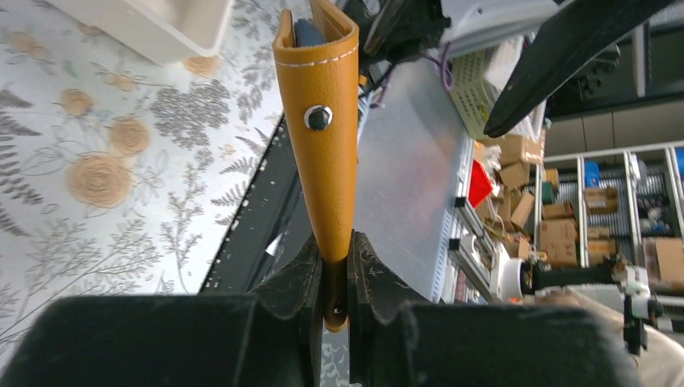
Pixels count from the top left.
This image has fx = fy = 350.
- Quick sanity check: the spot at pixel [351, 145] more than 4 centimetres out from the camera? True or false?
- True
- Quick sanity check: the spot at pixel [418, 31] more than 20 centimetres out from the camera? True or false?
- True
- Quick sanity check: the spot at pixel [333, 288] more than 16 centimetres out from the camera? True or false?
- False
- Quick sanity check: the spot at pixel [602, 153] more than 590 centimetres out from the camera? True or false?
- False
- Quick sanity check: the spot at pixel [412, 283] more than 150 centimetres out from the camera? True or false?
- False
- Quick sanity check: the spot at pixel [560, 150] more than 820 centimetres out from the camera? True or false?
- False
